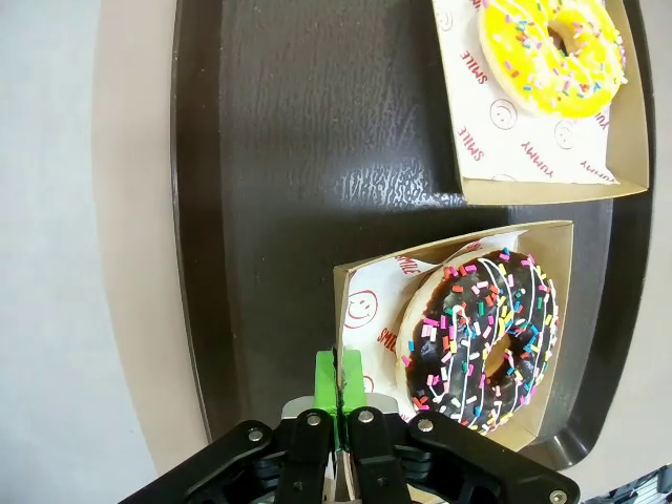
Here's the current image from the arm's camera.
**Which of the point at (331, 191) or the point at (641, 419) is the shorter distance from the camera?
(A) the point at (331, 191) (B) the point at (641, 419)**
A

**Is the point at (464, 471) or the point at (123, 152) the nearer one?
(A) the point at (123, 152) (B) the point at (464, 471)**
B

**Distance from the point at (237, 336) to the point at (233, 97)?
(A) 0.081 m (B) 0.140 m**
B

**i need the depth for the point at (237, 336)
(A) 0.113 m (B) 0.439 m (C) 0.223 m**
C

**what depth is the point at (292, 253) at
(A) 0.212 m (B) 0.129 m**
A

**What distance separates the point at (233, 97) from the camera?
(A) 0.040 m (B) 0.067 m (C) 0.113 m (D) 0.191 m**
D

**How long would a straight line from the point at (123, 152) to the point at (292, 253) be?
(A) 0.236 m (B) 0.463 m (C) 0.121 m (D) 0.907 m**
C

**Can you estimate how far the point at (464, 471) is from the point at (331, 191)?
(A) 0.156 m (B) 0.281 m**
A

